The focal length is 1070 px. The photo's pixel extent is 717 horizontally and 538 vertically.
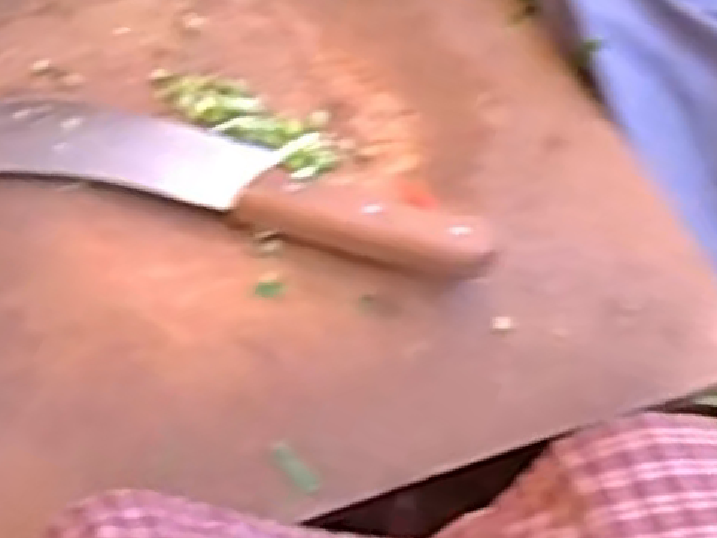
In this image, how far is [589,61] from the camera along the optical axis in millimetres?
582

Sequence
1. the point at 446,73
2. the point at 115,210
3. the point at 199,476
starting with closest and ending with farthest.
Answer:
the point at 199,476
the point at 115,210
the point at 446,73

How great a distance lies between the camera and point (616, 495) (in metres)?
0.385

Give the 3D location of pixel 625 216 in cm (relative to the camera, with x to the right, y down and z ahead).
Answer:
(13.3, -2.7, 55.2)

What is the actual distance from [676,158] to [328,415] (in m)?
0.258

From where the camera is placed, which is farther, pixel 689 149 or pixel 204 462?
pixel 689 149

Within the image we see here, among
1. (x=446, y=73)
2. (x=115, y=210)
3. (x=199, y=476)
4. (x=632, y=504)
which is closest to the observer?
(x=632, y=504)

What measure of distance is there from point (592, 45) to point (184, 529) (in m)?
0.339

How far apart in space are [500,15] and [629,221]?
15.1 centimetres

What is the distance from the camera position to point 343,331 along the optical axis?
0.497 m

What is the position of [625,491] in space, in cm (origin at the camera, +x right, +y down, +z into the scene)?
(9.0, 7.4, 38.5)

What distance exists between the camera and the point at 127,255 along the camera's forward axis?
0.509 meters

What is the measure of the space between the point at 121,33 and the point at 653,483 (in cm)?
36.4

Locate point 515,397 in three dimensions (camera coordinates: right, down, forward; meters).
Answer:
(0.068, 0.055, 0.491)

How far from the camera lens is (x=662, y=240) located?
1.786 ft

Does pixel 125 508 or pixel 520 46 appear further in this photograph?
pixel 520 46

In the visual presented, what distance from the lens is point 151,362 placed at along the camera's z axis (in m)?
0.479

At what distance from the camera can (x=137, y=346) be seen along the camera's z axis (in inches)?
18.97

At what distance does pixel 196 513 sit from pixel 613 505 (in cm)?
14.9

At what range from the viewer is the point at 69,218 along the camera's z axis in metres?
0.517

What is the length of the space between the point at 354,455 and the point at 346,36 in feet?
0.814

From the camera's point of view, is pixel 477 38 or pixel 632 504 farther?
pixel 477 38

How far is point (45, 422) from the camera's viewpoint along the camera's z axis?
1.494ft
